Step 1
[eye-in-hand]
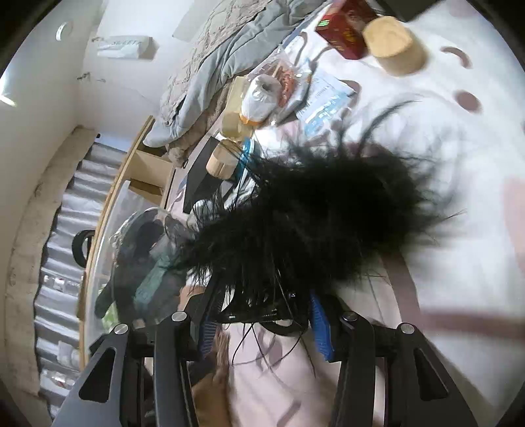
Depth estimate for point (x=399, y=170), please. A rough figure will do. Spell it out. ninety-three millimetres
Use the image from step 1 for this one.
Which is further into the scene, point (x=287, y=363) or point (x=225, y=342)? point (x=225, y=342)
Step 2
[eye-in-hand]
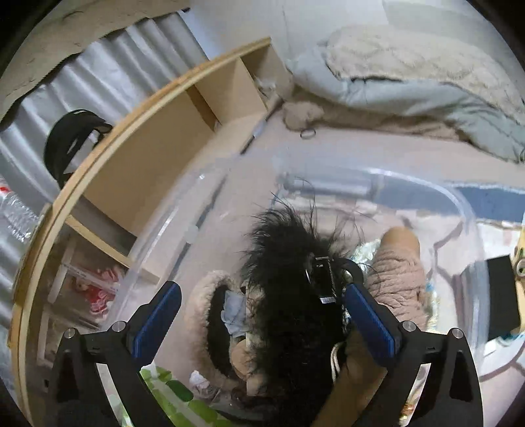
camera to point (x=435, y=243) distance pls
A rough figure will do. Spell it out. two hundred thirty-eight millimetres
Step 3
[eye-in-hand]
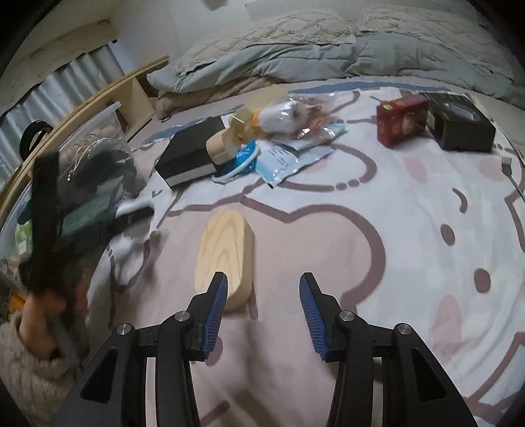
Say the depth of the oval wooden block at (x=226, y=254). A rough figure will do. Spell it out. one hundred sixty-one millimetres
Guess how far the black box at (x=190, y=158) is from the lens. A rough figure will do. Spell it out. two hundred fifty-six millimetres
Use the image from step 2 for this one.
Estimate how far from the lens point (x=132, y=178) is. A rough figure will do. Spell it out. five hundred twenty-nine millimetres
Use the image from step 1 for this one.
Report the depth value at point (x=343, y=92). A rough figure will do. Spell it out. one hundred forty-seven millimetres
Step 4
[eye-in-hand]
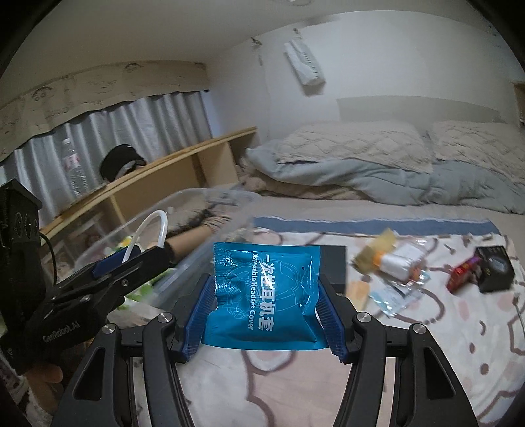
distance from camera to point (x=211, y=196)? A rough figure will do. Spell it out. five hundred nine millimetres
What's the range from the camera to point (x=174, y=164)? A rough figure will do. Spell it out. one thousand fourteen millimetres
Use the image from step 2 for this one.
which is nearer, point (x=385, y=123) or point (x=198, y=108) point (x=385, y=123)
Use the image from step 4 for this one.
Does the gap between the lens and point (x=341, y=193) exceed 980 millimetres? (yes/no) no
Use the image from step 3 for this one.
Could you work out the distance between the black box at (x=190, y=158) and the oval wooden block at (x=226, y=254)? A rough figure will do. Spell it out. one hundred sixty-seven millimetres
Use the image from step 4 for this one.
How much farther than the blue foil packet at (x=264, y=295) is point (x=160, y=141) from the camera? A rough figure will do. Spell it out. eight hundred fifty-nine millimetres
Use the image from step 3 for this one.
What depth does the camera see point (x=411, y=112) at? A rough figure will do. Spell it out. one hundred seventy-one millimetres
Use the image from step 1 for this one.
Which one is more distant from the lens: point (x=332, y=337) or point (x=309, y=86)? point (x=309, y=86)
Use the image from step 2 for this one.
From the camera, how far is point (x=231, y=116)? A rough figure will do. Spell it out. seven hundred fifty-eight millimetres
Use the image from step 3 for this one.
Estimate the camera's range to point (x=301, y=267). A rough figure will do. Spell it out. one hundred fifty-three millimetres
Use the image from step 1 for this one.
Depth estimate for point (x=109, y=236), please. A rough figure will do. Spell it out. three hundred millimetres
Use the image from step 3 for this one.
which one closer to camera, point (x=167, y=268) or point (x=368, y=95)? point (x=167, y=268)
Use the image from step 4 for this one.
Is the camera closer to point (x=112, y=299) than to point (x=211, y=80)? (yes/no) yes
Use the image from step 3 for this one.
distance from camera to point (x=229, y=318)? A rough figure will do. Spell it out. one hundred forty-four millimetres
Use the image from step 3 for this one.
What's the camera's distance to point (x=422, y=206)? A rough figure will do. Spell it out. one hundred forty-three millimetres
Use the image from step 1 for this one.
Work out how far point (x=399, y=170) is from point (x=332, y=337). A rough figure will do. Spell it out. ninety-four millimetres
